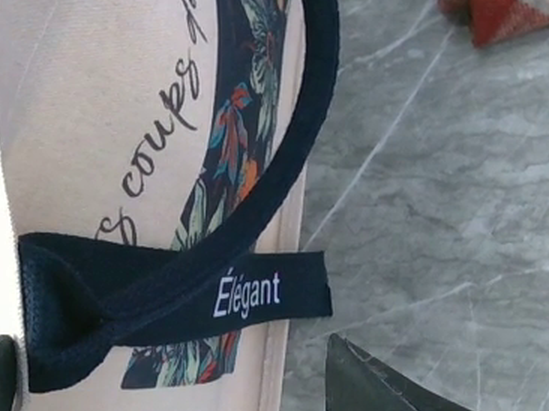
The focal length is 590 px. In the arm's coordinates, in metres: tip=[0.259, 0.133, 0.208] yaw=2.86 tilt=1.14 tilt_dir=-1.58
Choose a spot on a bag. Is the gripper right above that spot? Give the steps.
Bag: pixel (162, 54)
Where the gripper would land: (367, 371)
Offset right in the image ≈ -0.010 m
Offset up in the image ≈ 0.092 m
Image right, in the arm's axes = (cos(yaw), sin(yaw)) = (cos(2.86), sin(2.86)) = (-0.961, 0.278)
Image up, in the arm's axes = (-sin(yaw), cos(yaw)) = (-0.278, -0.961)
Move = offset right × image right + offset up × image up = -0.010 × (-0.961, 0.278) + 0.092 × (-0.278, -0.961) = (-0.016, -0.091) m
New position = tip + move = (0.259, 0.133) + (-0.016, -0.091) = (0.243, 0.042) m
Distance to move = √((-0.016)² + (-0.091)²) = 0.092 m
Lined up (within 0.02 m)? 0.092 ≥ 0.02, so no
